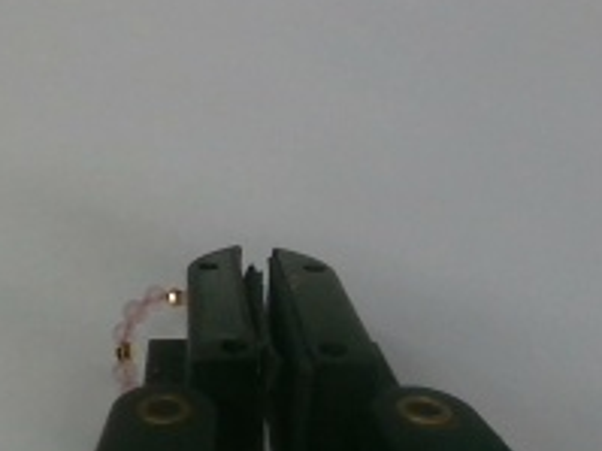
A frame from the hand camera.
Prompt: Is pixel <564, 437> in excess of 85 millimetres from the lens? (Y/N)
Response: Y

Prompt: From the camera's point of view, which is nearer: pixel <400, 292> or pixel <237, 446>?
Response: pixel <237, 446>

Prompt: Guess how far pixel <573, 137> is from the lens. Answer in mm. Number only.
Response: 182

